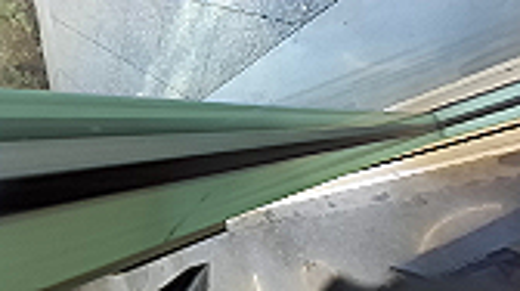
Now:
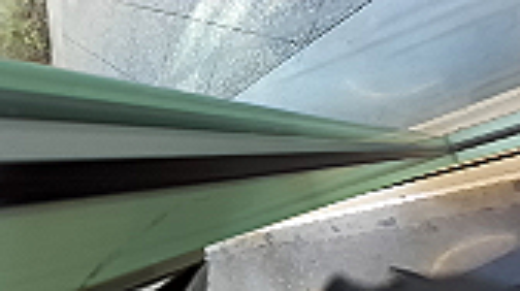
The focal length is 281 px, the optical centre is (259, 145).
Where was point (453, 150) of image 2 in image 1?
[442, 125]
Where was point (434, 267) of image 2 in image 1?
[424, 238]
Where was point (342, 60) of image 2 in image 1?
[337, 40]
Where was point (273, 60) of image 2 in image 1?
[270, 41]
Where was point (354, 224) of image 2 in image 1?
[349, 200]
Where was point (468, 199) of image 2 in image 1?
[456, 174]
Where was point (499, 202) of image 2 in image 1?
[485, 176]
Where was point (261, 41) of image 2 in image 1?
[257, 22]
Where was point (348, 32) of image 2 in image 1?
[343, 13]
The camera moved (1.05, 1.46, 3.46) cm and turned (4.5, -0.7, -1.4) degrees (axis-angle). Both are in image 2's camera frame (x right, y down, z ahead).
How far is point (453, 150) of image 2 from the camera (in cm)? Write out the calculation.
In image 1: (442, 125)
Lens distortion: small
With the camera's turn undone = (442, 125) rotated by (-4.5, 0.7, 1.4) degrees = (447, 152)
Parallax in x = 447 - 453 = -6 px, too small to triangulate
Depth ≈ 62.0 cm
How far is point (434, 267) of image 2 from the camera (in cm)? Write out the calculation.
In image 1: (424, 238)
Lens distortion: small
With the camera's turn undone = (424, 238) rotated by (-4.5, 0.7, 1.4) degrees = (431, 268)
Parallax in x = 431 - 434 = -3 px, too small to triangulate
Depth ≈ 83.5 cm
